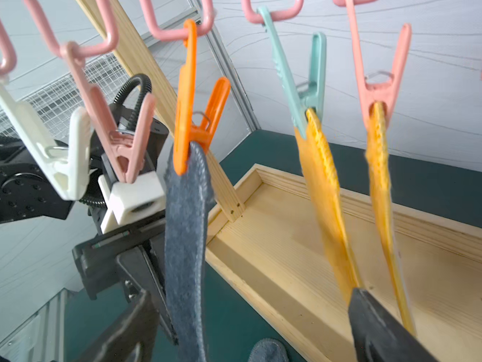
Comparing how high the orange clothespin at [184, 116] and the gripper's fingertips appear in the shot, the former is higher.
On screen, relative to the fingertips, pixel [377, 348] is lower.
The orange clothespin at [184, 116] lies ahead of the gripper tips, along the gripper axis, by 6.0cm.
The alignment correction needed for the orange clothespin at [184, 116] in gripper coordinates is 3.4cm left and 5.3cm up.
